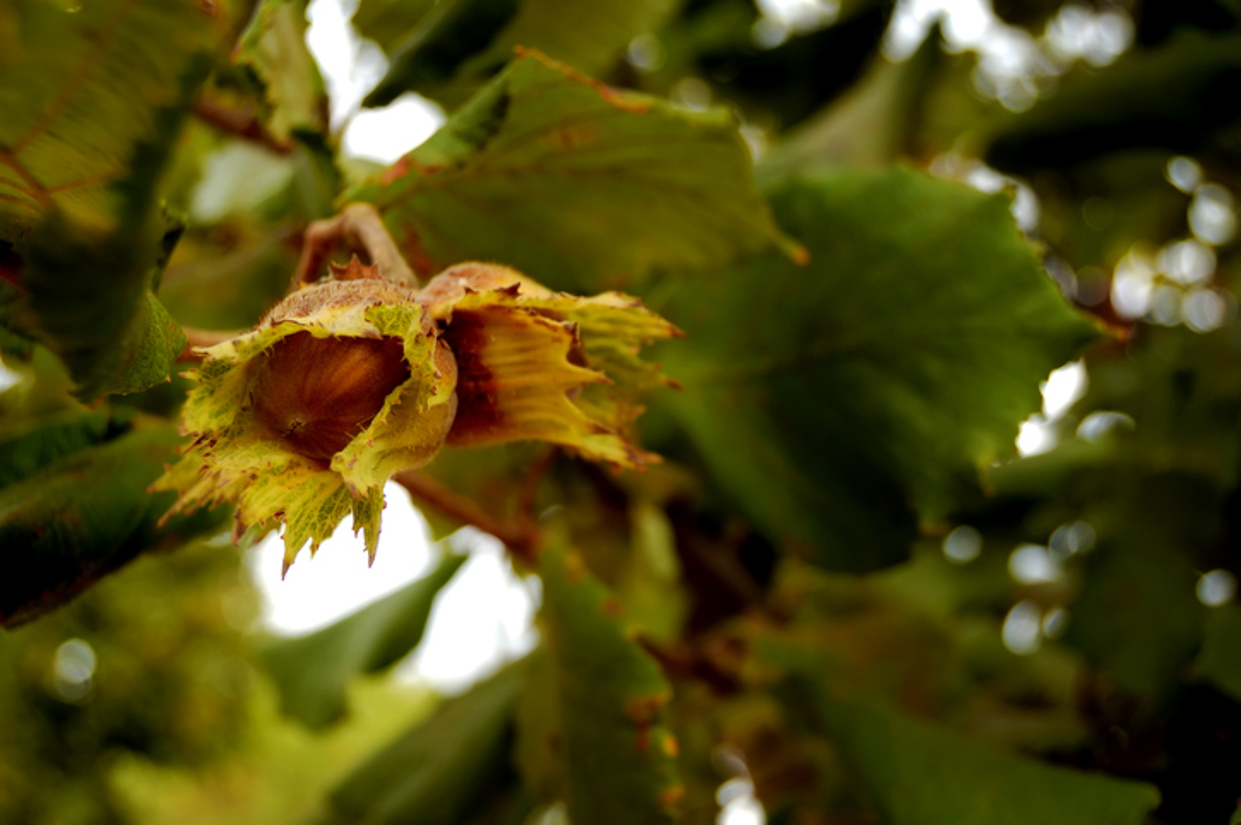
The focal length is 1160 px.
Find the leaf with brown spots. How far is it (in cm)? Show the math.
Location: (574, 185)
Edges: (348, 192), (762, 199)
Size in the image = sqrt((762 - 348)^2 + (199 - 192)^2) = 414 px
Real size: about 4.8 cm
Distance = focal length * real size / size in the image = 1160 * 4.8 / 414 = 13.4 cm
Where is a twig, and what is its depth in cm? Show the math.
Location: (469, 512)
Edges: (396, 474), (536, 546)
Size in the image = sqrt((536 - 396)^2 + (546 - 474)^2) = 157 px
Real size: about 2.3 cm
Distance = focal length * real size / size in the image = 1160 * 2.3 / 157 = 17.0 cm
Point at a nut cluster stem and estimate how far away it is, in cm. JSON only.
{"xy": [355, 237], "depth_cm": 12.0}
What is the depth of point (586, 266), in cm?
14.8
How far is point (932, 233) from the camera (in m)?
0.153
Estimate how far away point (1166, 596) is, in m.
0.209
